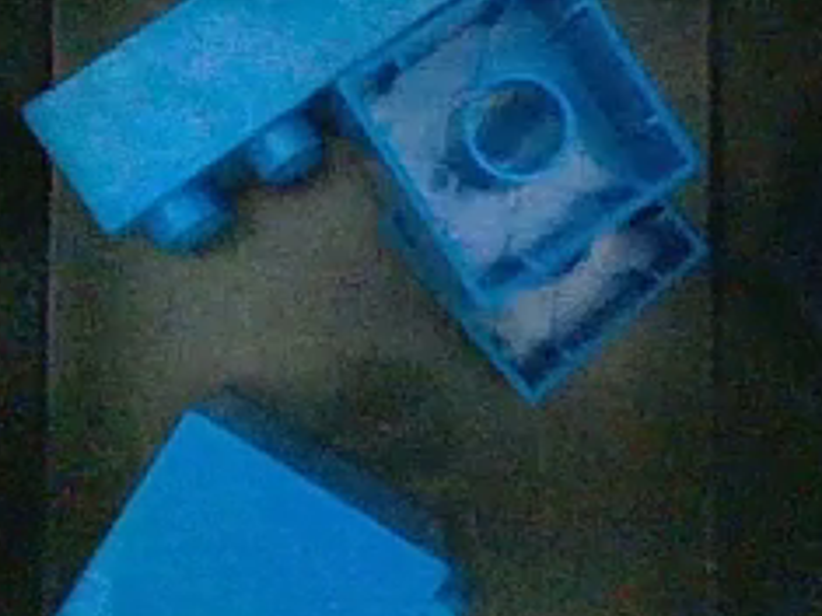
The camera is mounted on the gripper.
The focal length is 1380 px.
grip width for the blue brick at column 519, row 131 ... 34 mm
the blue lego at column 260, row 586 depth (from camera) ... 167 mm
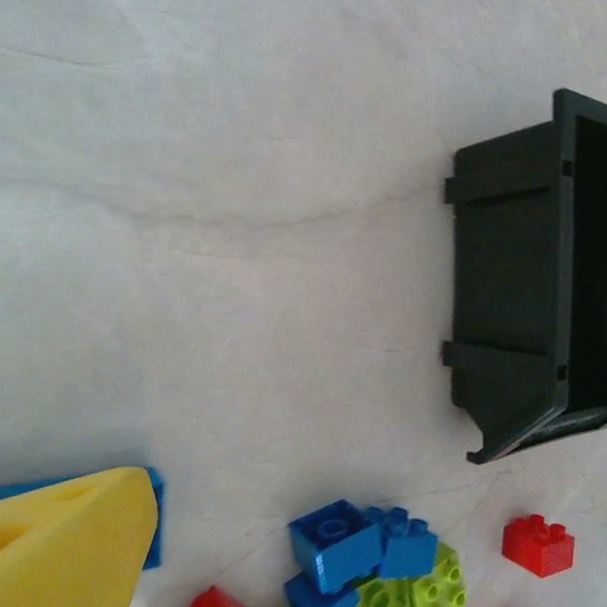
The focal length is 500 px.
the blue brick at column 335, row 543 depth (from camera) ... 212 mm
